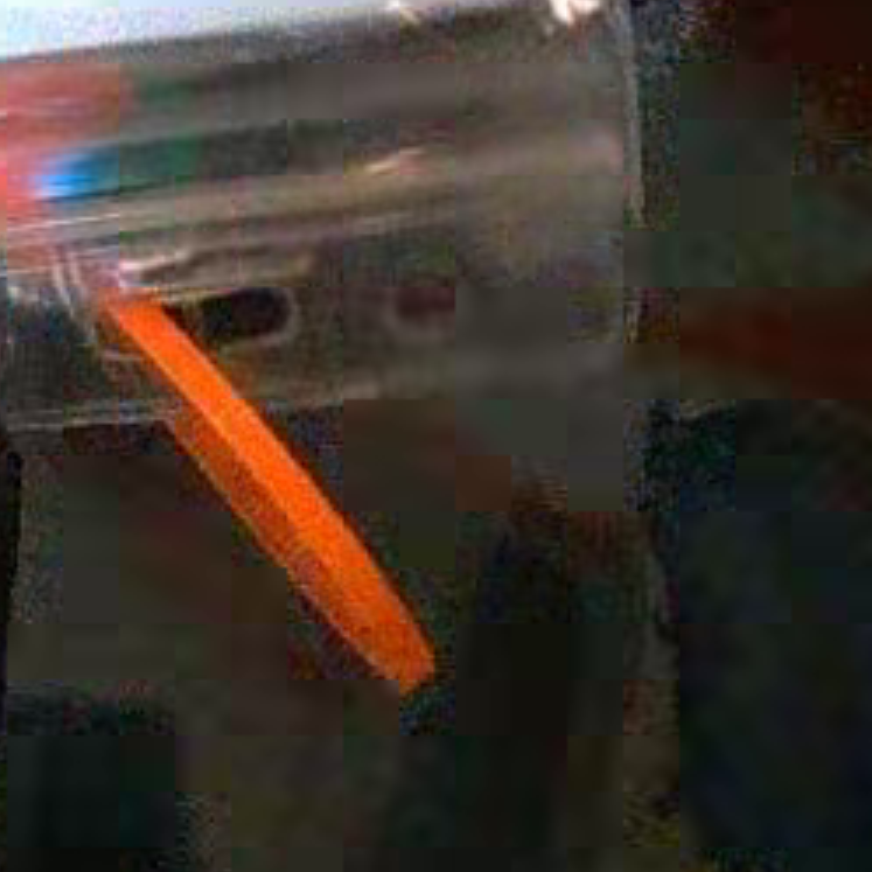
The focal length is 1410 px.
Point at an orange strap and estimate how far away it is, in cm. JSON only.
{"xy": [218, 428], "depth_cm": 10.5}
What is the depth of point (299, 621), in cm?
11.4
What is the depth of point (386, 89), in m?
0.105
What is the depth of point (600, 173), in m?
0.109
